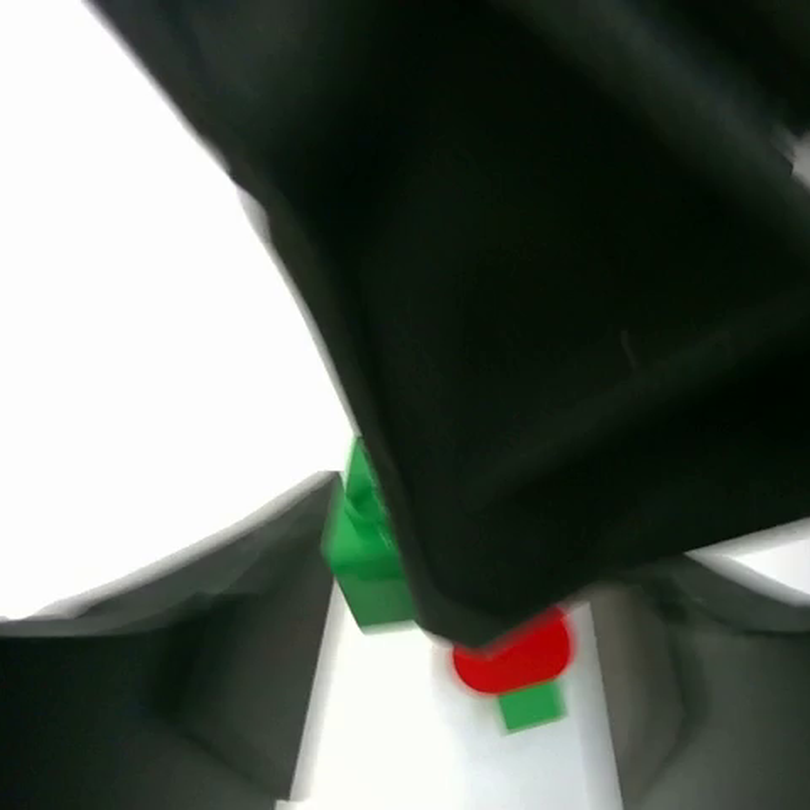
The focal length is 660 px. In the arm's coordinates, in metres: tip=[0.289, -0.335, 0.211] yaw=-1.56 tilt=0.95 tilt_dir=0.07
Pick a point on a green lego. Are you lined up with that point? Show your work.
Green lego: at (537, 704)
Going straight down, the gripper lands at: (457, 486)
Error right in the image ≈ 0.016 m
Error up in the image ≈ -0.115 m
Image right, in the arm's axes = (cos(yaw), sin(yaw)) = (cos(-1.56), sin(-1.56)) = (0.011, -1.000)
Image up, in the arm's axes = (-sin(yaw), cos(yaw)) = (1.000, 0.011)
Move = error right × image right + error up × image up = 0.016 × (0.011, -1.000) + (-0.115) × (1.000, 0.011) = (-0.115, -0.017) m
Target = tip + move = (0.289, -0.335) + (-0.115, -0.017) = (0.174, -0.352) m
Length of the move = √((-0.115)² + (-0.017)²) = 0.116 m
Lined up (within 0.02 m)? 0.116 ≥ 0.02, so no
